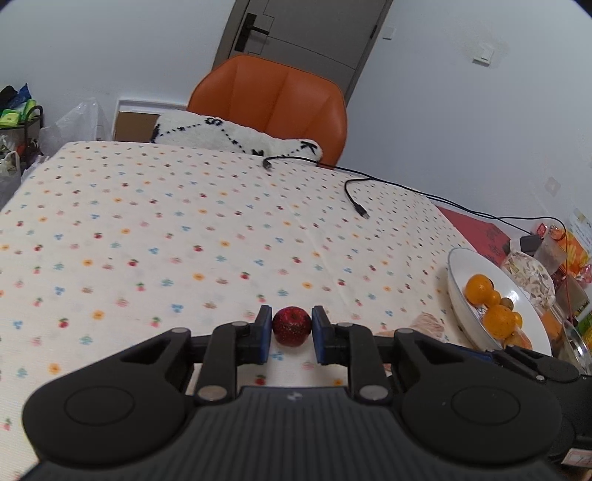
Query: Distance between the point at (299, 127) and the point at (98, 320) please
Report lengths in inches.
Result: Just about 30.7 in.
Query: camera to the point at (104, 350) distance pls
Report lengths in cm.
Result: About 12.4 cm.
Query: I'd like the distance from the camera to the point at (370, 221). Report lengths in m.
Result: I'd estimate 0.377 m.
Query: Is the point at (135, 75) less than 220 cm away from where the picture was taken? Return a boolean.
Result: True
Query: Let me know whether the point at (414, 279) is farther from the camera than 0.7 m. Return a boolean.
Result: False
